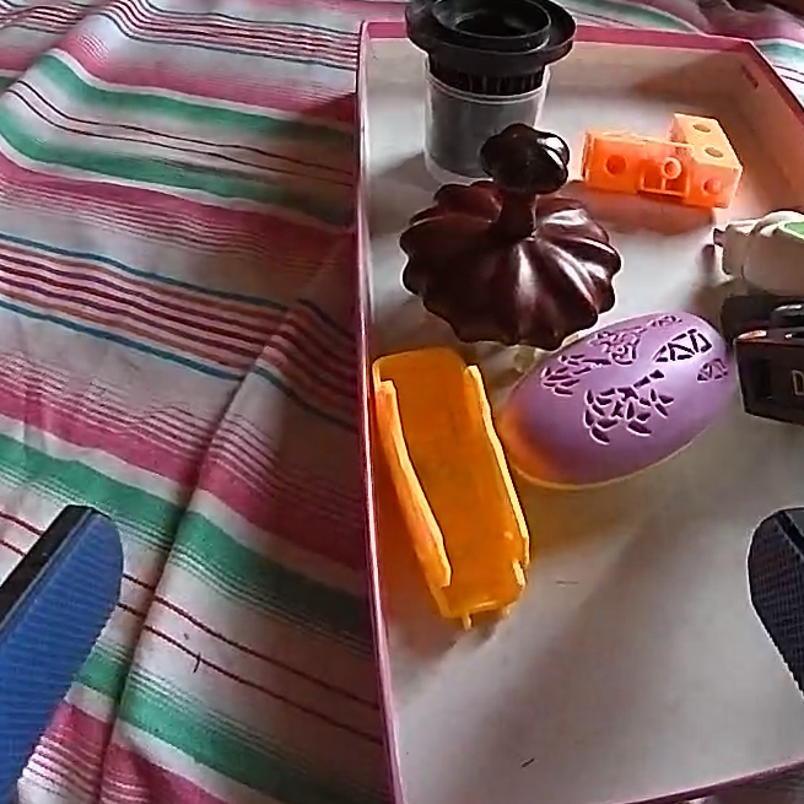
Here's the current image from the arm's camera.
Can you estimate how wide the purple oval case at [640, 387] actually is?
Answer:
3.8 centimetres
